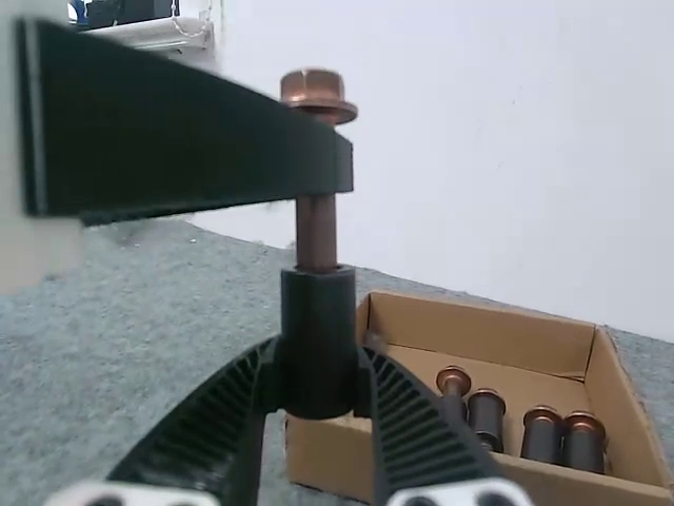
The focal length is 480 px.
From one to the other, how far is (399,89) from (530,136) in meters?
0.13

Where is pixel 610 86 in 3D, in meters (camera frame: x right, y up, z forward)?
(0.219, 0.127, 0.376)

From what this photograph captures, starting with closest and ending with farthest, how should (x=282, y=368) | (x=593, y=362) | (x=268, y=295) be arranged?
(x=282, y=368), (x=593, y=362), (x=268, y=295)

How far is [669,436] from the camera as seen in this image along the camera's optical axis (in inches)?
11.12

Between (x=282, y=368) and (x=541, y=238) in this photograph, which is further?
(x=541, y=238)

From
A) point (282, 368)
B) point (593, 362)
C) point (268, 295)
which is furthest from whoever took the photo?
point (268, 295)

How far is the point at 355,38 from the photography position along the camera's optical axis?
0.47 m

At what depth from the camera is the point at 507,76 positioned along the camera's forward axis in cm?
41.1

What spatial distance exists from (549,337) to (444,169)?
0.20 metres

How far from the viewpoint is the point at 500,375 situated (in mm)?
330

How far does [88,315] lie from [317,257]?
0.35m

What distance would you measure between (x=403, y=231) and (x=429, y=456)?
421 millimetres

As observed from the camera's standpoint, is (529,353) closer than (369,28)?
Yes

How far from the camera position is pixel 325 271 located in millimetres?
116

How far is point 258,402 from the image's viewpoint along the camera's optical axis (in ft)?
0.34

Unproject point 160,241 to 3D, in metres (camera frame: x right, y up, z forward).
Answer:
(-0.209, 0.009, 0.585)

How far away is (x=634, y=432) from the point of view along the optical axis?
0.23 metres

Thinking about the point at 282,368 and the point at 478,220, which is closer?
the point at 282,368

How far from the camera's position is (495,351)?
1.120ft

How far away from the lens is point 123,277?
0.48m

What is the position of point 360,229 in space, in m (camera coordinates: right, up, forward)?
(0.032, 0.022, 0.522)

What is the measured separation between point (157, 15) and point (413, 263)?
393 mm

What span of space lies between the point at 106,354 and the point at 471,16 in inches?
15.66
